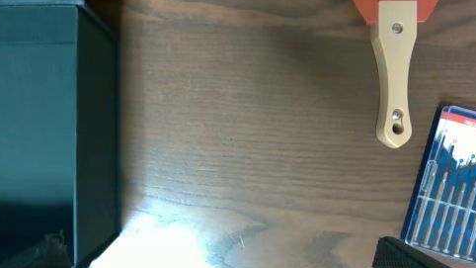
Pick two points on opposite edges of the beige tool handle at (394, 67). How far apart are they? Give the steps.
True size ≈ 12.7 cm
Opposite edges: (394, 1), (394, 147)
Size in the image = 147 - 1 = 146 px
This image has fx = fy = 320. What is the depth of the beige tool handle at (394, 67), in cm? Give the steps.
Depth = focal length * true size / size in the image = 320 * 12.7 / 146 = 27.8 cm
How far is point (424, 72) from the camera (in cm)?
29.3
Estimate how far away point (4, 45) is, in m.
0.290
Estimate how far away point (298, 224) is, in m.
0.295
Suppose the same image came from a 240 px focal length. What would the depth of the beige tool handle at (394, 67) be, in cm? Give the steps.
Depth = focal length * true size / size in the image = 240 * 12.7 / 146 = 20.9 cm
